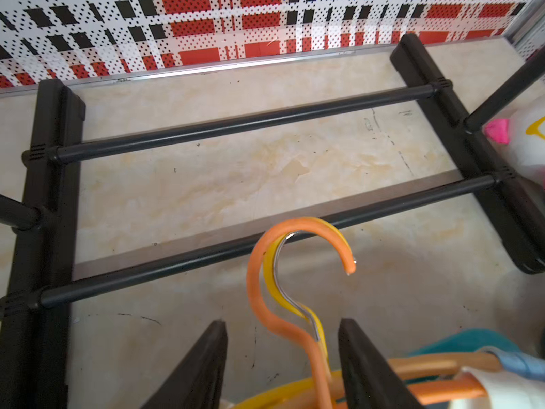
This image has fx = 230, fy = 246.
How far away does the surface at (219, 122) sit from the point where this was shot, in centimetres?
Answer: Somewhere near 31.2 cm.
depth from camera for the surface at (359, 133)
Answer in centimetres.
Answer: Close to 35.3 cm.
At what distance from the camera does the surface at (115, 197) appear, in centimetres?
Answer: 30.2 cm.
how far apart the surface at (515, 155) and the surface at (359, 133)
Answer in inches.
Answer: Just about 8.3 in.
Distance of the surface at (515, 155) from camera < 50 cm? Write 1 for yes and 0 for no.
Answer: 1
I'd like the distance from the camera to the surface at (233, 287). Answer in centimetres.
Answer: I'd say 26.6 cm.
